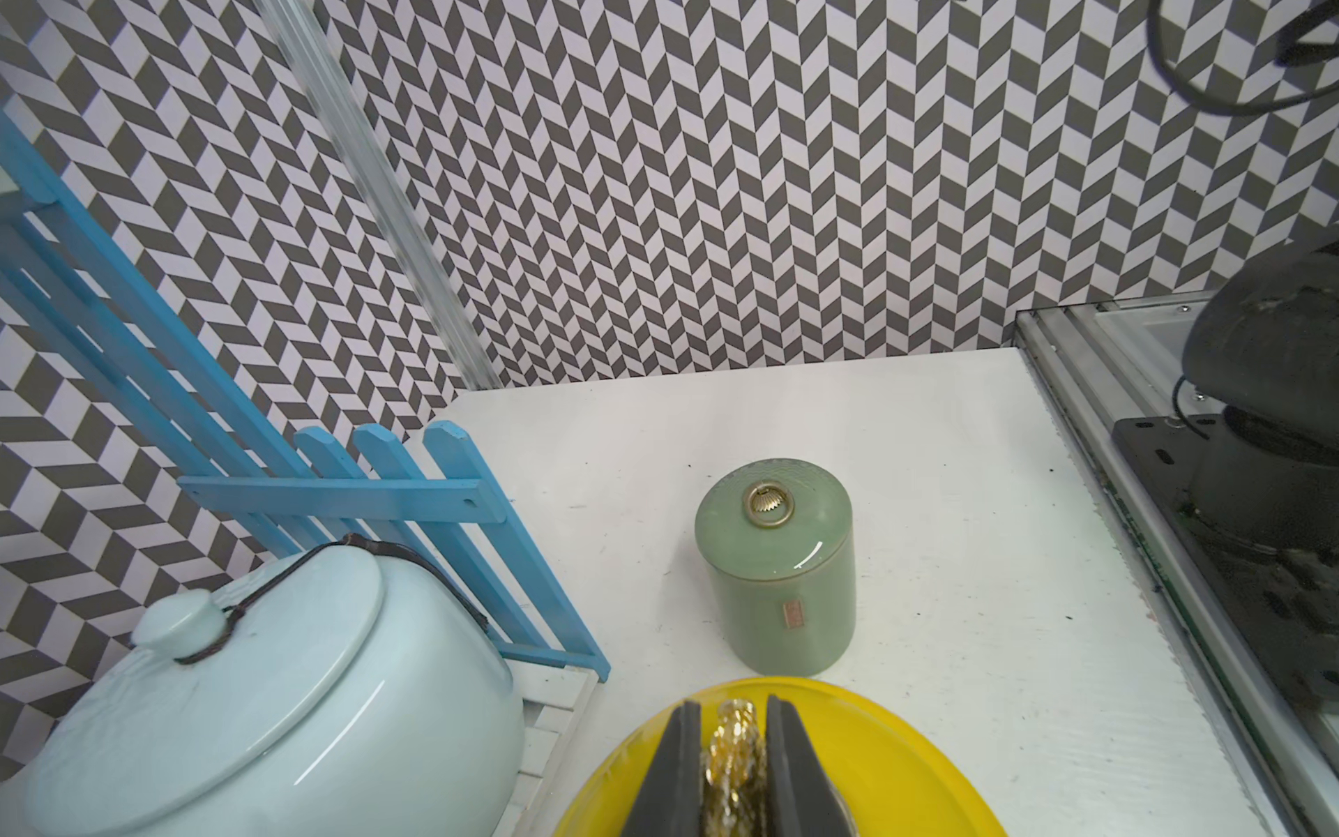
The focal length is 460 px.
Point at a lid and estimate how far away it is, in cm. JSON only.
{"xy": [774, 515], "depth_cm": 22.2}
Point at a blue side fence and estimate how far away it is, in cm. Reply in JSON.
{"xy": [295, 503], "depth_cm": 23.8}
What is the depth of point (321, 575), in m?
0.18
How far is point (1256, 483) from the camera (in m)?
0.22
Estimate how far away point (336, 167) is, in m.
0.53
